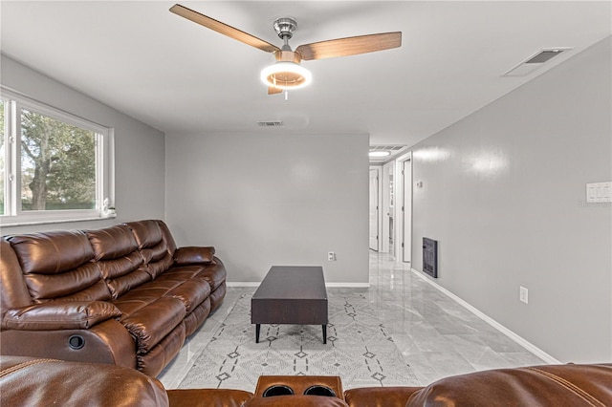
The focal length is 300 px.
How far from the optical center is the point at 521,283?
2869 mm

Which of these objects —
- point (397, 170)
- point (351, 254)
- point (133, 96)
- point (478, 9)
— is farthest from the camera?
point (397, 170)

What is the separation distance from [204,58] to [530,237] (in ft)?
10.6

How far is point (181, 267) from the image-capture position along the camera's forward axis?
3.77 meters

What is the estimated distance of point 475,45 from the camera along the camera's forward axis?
2109mm

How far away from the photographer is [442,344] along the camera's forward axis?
2809 mm

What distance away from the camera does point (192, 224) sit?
192 inches

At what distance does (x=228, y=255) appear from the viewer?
4848 millimetres

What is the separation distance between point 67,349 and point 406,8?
2853mm

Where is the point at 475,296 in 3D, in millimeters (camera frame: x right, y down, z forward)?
(2051, 1127, 3615)

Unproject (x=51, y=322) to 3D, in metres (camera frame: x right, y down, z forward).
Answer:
(-1.54, 0.72, 1.81)

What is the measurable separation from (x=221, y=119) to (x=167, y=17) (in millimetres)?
2358

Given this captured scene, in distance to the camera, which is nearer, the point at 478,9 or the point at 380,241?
the point at 478,9

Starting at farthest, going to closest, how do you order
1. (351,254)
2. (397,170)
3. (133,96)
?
1. (397,170)
2. (351,254)
3. (133,96)

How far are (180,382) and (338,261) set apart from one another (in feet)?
9.94

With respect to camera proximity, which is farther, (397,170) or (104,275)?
(397,170)

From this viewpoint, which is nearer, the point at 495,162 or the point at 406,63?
the point at 406,63

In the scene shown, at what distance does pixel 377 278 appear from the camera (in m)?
5.28

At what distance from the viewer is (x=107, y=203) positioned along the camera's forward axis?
11.4 feet

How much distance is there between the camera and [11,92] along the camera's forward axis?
238 cm

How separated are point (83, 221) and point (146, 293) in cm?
115

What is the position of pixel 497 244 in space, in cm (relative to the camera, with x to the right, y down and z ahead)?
(206, 44, 322)

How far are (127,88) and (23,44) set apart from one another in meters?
0.87
